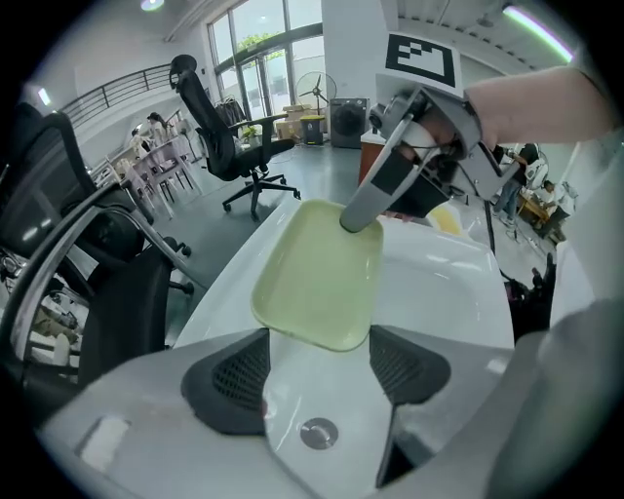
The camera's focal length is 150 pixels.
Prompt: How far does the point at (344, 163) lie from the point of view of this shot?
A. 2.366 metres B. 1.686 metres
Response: B. 1.686 metres

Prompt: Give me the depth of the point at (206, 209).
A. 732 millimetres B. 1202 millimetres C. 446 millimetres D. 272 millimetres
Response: B. 1202 millimetres

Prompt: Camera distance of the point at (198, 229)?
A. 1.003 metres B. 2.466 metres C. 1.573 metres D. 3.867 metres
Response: A. 1.003 metres

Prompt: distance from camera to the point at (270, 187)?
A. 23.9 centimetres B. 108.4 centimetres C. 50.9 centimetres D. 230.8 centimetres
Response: B. 108.4 centimetres

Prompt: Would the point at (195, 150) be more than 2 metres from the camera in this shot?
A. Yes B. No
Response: A. Yes

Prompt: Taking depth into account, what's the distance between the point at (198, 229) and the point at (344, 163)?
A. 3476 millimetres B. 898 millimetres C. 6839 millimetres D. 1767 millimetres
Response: D. 1767 millimetres

